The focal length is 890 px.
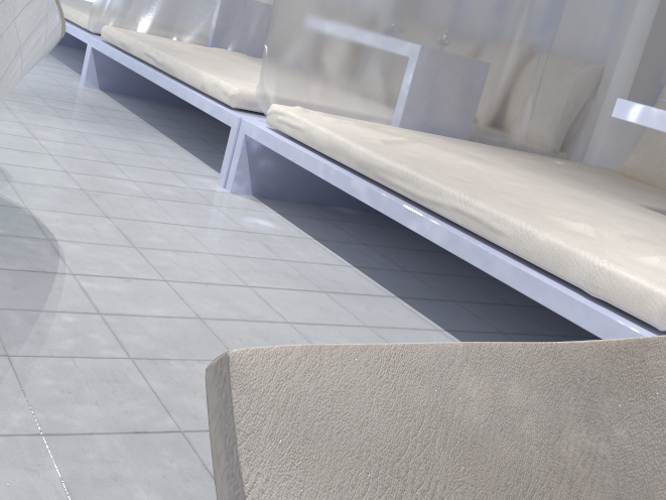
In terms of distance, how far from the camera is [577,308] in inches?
81.2

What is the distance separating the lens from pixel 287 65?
3.56 metres

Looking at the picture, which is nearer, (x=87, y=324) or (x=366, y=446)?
(x=366, y=446)

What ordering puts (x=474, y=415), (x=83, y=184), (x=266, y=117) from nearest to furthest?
(x=474, y=415) < (x=83, y=184) < (x=266, y=117)

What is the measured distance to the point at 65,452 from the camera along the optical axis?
4.72 feet

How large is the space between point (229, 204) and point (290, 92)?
55 cm

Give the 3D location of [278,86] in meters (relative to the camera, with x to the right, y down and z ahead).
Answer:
(-0.22, -0.65, 3.52)

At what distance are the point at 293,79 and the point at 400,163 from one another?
1023mm

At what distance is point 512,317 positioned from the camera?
2911 mm

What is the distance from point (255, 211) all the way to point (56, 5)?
4.04ft

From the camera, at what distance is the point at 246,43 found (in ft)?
19.1

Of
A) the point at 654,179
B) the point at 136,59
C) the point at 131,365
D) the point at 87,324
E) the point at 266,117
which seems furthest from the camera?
the point at 136,59

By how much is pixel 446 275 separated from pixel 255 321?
3.71 ft

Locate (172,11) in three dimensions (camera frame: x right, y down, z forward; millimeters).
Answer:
(-1004, -1493, 5502)

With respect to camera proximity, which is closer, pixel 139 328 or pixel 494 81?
pixel 139 328

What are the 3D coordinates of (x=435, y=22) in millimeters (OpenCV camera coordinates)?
(446, -987, 3859)

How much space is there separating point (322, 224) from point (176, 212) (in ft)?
2.11

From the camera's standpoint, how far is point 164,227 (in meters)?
2.84

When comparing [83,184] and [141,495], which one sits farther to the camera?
[83,184]

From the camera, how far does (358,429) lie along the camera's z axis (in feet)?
2.70

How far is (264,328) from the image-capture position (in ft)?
7.27

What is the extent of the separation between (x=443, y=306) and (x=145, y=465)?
151 centimetres

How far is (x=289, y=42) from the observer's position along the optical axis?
355 centimetres
